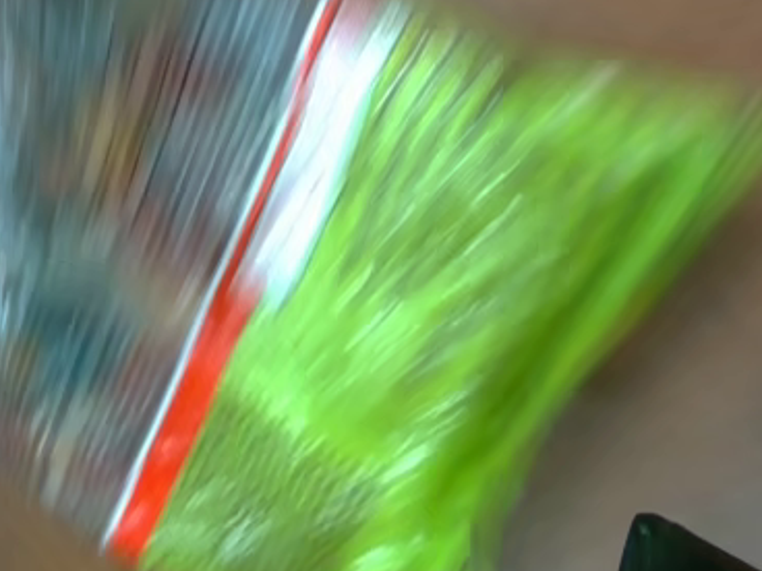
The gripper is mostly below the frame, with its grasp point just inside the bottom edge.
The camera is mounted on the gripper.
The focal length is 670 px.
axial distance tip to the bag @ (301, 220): 0.06 m
